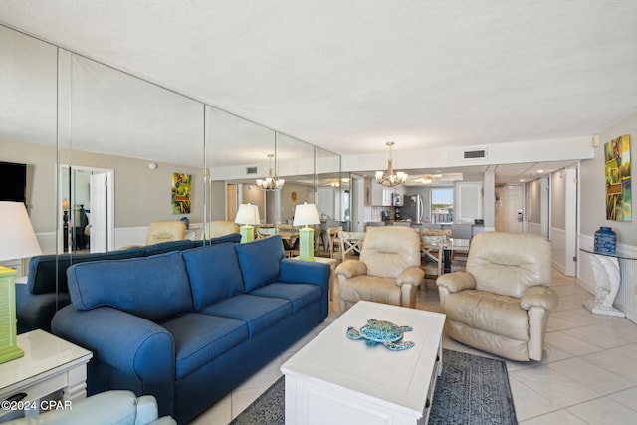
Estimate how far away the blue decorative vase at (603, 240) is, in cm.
348.4
